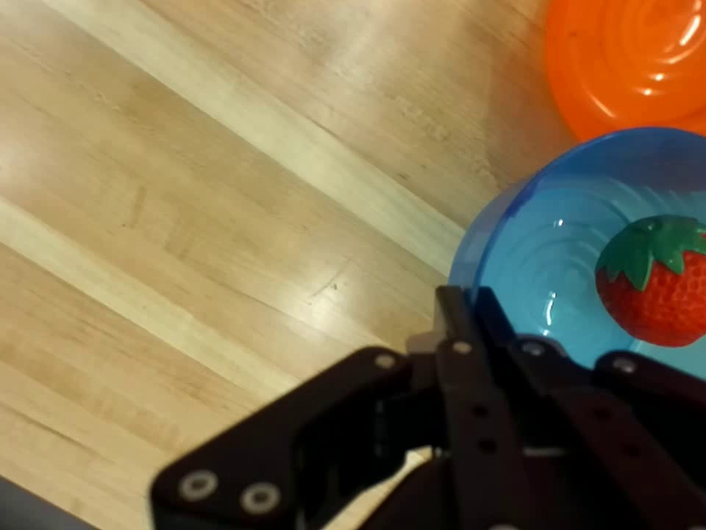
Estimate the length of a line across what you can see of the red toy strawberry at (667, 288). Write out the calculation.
Real size ≈ 4.5 cm
Endpoints: (667, 216), (667, 345)
Size in the image = 345 − 216 = 129 px
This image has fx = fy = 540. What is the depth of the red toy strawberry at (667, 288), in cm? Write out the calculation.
Distance from the camera = focal length × real size / size in the image = 540 × 4.5 / 129 = 18.8 cm
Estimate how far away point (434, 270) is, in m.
0.290
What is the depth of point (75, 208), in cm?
29.9
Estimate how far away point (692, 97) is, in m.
0.239
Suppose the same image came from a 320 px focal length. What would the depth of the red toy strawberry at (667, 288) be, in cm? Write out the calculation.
Distance from the camera = focal length × real size / size in the image = 320 × 4.5 / 129 = 11.2 cm
